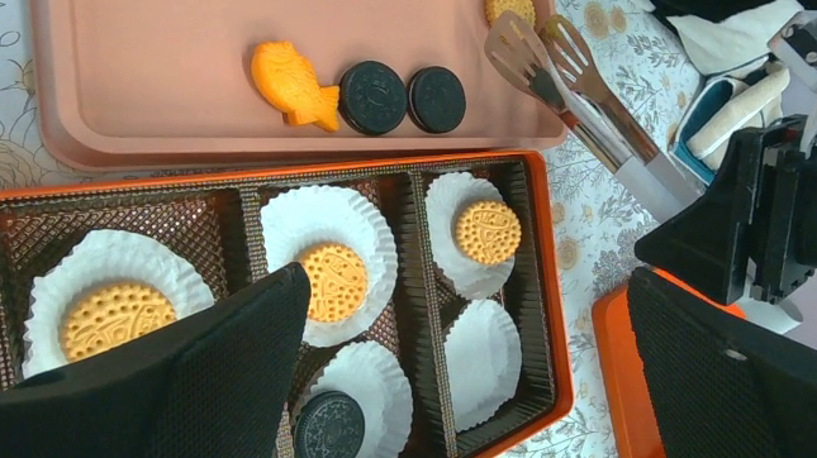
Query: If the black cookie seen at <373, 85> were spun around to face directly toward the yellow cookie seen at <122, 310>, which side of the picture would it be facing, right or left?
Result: left
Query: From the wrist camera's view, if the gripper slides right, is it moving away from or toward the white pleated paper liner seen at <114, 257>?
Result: away from
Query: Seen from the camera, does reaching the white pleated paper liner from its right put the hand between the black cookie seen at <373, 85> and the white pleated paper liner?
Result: yes
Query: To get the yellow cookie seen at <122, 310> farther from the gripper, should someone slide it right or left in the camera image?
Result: left
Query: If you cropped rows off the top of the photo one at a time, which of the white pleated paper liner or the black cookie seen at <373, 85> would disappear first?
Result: the black cookie
